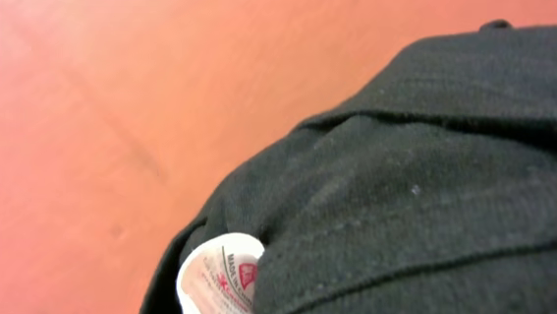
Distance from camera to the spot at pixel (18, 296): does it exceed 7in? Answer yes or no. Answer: yes
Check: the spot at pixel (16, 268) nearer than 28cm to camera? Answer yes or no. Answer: no
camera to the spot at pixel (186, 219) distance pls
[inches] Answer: 15.8in
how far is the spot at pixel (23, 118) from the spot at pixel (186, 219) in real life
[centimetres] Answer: 20.0cm
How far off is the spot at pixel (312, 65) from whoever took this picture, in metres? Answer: 0.334m
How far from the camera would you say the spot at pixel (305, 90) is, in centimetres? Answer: 34.5cm
